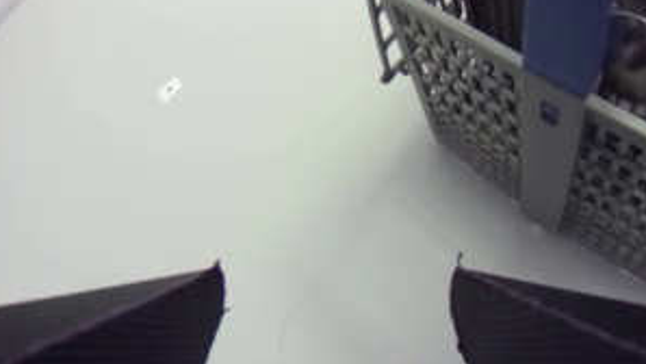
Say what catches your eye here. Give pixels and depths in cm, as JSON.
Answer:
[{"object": "basket", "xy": [638, 124], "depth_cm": 10.0}]

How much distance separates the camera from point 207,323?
9.6 cm

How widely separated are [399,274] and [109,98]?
0.865 feet

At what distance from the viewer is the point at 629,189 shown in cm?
11.6

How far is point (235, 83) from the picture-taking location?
1.017 feet

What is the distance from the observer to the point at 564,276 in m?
0.195

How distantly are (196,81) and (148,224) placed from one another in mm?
104

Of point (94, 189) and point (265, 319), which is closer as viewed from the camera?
point (265, 319)

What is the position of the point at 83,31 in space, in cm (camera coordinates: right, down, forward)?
(-23.2, -14.2, 41.7)

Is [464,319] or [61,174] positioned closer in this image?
[464,319]

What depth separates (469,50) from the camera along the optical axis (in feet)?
0.437

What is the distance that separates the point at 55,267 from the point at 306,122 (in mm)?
206

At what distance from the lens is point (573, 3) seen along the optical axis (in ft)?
0.268

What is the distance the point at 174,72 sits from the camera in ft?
1.110

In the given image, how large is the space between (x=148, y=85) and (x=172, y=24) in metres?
0.058

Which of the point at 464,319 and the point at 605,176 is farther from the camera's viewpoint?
the point at 605,176

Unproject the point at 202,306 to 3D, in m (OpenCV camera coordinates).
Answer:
(-0.024, 0.025, 0.094)

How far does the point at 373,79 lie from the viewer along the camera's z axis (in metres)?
0.273
